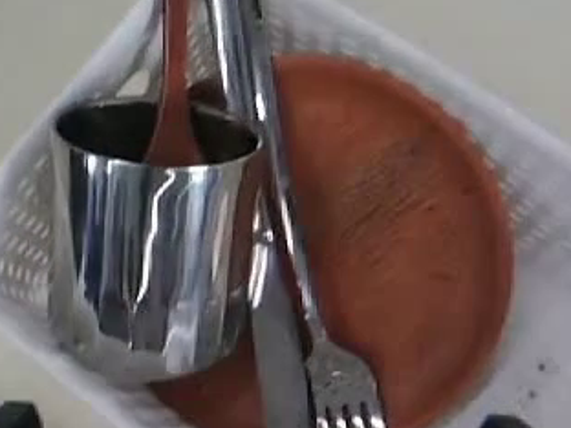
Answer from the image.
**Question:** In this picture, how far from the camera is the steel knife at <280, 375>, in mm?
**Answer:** 316 mm

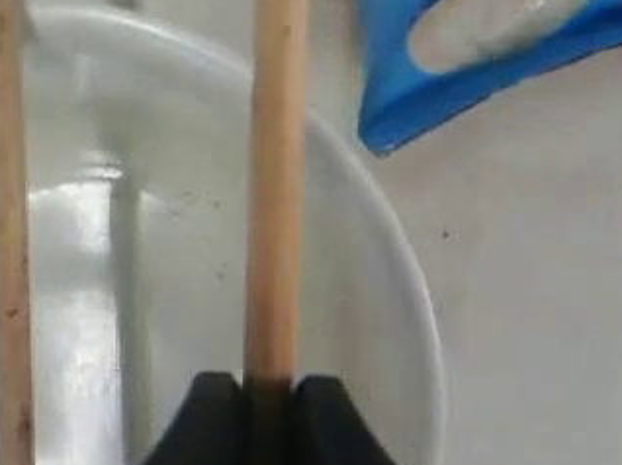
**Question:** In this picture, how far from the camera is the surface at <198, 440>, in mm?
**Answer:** 97 mm

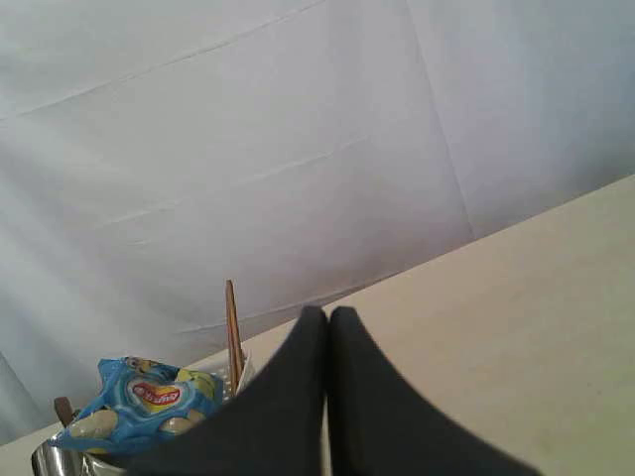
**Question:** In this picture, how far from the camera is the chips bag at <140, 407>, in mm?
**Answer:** 465 mm

